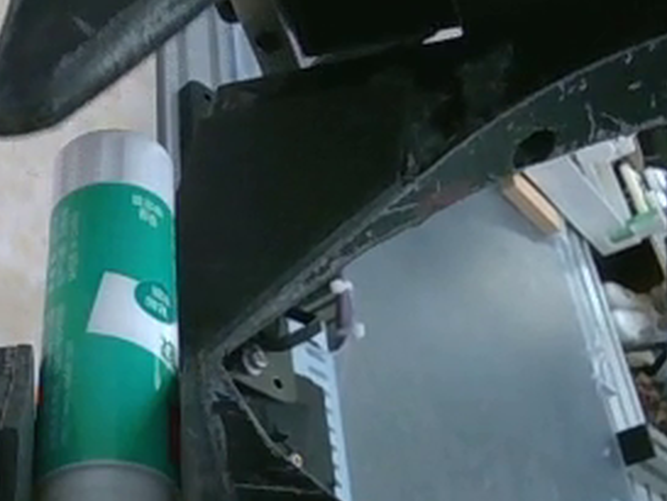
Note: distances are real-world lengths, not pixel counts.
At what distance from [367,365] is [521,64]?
0.461 m

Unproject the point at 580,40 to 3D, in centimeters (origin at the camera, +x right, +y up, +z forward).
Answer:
(4.2, 3.8, 20.2)

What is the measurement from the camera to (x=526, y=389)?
82.9cm

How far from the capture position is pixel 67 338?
0.137 m

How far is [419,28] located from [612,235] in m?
0.948

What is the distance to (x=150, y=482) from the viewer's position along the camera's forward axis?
12.5 centimetres

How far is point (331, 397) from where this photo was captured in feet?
1.973

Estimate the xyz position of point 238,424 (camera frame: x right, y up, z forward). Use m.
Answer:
(-0.011, -0.019, 0.114)

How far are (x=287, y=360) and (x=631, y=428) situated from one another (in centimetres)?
45.0

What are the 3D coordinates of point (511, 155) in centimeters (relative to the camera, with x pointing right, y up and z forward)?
(3.1, 1.7, 20.3)

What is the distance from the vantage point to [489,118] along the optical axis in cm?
19.4

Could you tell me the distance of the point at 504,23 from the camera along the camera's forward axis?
0.686 feet

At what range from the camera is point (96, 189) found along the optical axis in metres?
0.155

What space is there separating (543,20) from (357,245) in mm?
58

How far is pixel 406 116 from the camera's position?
19.6 centimetres

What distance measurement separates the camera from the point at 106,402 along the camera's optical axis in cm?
12.9

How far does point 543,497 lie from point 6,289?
0.455 meters
